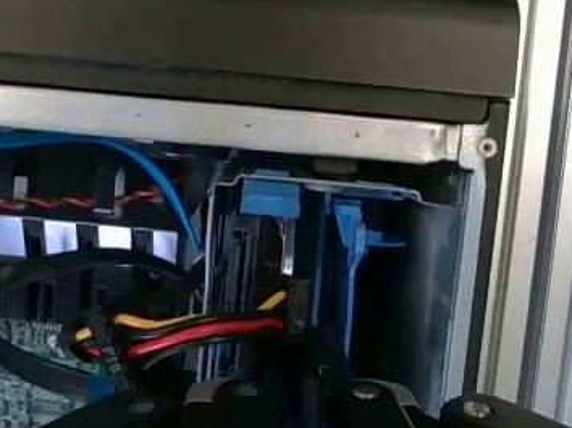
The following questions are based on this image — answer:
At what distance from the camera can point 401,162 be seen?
0.168 metres

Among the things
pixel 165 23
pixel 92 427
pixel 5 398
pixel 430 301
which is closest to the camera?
pixel 92 427

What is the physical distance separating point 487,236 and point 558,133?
0.665 feet

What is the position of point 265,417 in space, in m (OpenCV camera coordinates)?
(-0.003, 0.032, 0.102)

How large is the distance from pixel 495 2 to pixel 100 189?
14.3cm

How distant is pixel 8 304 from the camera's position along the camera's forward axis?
9.59 inches

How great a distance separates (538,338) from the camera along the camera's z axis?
1.180ft

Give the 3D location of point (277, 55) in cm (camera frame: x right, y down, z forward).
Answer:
(-0.2, -4.1, 16.2)

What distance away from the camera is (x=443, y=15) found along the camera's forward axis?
164mm

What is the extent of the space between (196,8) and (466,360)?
0.385ft

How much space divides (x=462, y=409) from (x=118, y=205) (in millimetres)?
155

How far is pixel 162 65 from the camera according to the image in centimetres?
16.0

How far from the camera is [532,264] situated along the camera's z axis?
1.162ft

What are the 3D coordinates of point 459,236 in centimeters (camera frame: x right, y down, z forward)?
(4.8, 0.6, 18.1)

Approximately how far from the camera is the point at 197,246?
0.229m

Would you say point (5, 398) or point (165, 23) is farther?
point (5, 398)

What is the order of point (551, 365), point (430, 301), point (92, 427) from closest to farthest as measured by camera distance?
point (92, 427) → point (430, 301) → point (551, 365)

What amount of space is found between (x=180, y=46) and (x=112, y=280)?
116mm

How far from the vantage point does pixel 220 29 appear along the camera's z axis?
0.160 meters

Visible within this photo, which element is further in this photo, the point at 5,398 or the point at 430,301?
the point at 5,398

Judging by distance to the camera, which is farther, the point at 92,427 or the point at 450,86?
the point at 450,86

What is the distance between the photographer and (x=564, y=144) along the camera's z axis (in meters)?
0.347
